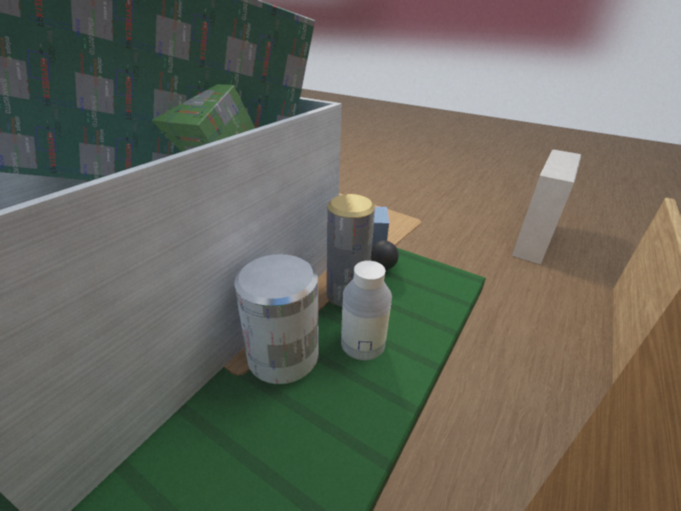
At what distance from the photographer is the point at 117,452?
28.6 cm

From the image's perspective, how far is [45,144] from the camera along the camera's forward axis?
0.331 metres

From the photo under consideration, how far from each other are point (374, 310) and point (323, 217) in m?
0.162

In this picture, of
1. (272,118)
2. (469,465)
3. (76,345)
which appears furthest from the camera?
(469,465)

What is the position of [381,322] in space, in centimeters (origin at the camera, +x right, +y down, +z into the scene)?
(4.2, 6.7, 36.5)

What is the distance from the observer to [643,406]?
1.276 feet

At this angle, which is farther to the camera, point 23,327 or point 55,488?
point 55,488

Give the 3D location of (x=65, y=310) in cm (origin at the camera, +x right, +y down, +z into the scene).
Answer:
(-16.5, 3.3, 21.8)

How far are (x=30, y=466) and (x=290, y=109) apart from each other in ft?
1.229

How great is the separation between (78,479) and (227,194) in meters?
0.237

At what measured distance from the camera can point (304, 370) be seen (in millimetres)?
357

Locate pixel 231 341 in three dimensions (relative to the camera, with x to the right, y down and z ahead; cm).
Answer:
(-11.3, 8.9, 37.3)

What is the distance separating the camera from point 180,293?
0.293 metres

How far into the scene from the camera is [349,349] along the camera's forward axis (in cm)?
39.0

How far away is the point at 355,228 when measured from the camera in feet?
1.269

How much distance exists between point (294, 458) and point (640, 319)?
1277 millimetres

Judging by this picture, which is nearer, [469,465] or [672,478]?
[672,478]

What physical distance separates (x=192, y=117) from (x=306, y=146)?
11.2 cm

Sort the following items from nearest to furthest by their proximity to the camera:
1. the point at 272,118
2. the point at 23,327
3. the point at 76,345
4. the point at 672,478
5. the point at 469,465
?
the point at 23,327
the point at 76,345
the point at 672,478
the point at 272,118
the point at 469,465

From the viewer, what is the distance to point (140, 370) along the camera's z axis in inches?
11.05

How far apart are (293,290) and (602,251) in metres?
2.045

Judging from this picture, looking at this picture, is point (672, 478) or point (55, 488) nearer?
point (55, 488)

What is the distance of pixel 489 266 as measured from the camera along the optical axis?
1690mm
